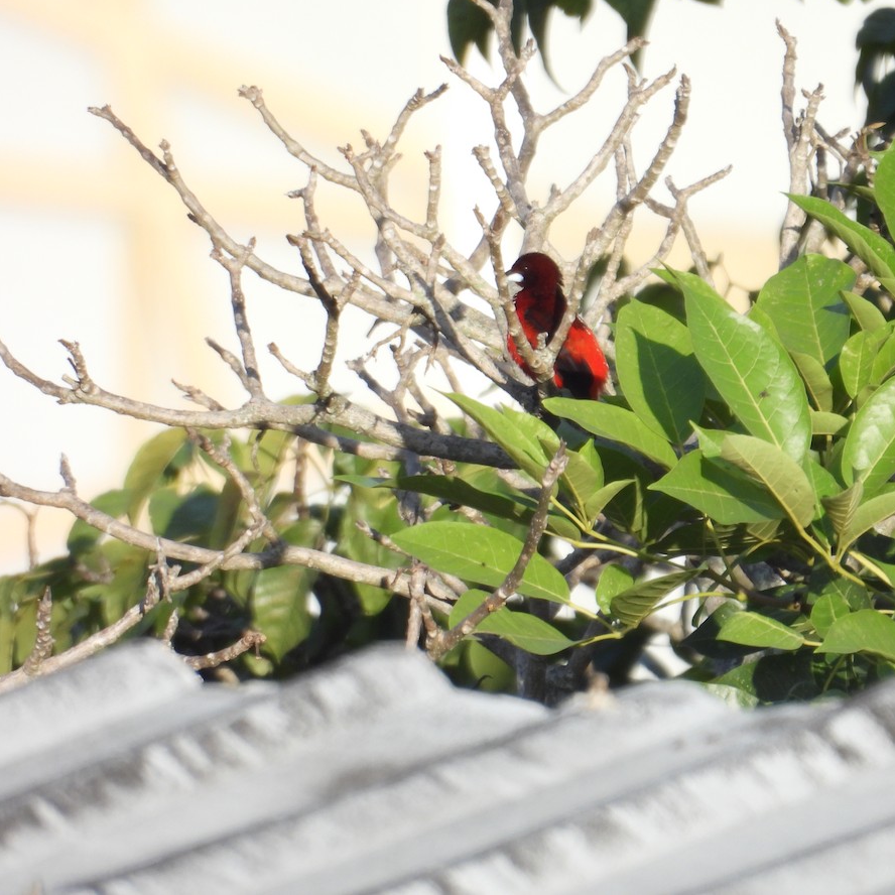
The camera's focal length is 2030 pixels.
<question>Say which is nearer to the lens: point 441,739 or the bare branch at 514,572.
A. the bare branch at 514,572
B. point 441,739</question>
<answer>B</answer>
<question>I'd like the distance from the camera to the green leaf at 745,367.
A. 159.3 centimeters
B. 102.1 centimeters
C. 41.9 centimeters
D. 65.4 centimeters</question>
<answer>A</answer>
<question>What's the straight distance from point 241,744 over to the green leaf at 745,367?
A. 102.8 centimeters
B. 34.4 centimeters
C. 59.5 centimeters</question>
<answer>C</answer>
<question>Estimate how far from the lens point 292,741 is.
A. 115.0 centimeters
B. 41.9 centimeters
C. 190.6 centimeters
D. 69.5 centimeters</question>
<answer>A</answer>
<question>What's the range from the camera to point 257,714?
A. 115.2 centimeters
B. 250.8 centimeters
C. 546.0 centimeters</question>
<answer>A</answer>
